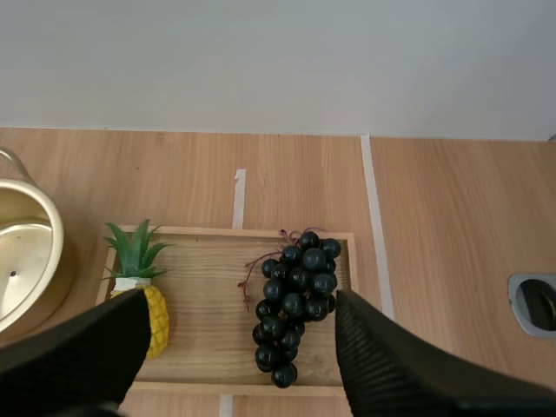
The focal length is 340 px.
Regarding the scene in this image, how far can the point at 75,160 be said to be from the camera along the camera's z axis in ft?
1.395

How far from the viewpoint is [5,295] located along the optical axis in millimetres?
341

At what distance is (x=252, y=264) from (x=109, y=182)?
20.9 centimetres

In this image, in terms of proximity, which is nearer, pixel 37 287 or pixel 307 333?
pixel 37 287

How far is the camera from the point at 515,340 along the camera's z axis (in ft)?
1.131

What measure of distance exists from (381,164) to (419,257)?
0.419 feet

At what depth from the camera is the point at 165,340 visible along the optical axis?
0.301 m

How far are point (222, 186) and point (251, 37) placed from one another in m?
0.170

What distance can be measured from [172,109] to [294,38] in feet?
0.575

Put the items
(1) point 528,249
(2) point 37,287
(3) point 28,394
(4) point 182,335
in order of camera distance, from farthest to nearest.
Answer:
1. (1) point 528,249
2. (4) point 182,335
3. (2) point 37,287
4. (3) point 28,394

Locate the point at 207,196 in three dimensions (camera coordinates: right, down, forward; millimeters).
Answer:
(-88, -18, 408)

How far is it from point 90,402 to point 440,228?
396mm

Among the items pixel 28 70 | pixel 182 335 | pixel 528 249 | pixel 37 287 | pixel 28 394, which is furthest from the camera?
pixel 528 249

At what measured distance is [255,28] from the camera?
312 millimetres

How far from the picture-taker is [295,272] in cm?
30.8

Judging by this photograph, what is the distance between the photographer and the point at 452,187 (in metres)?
0.422

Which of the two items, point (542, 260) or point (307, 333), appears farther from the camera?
point (542, 260)

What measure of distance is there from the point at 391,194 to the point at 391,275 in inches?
4.08

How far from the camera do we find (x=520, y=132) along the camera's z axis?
44.4 cm

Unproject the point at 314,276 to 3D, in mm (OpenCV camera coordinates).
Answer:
(31, 58, 302)

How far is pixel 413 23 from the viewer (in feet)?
1.006

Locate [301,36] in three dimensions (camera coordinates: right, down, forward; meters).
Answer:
(0.021, -0.168, 0.320)
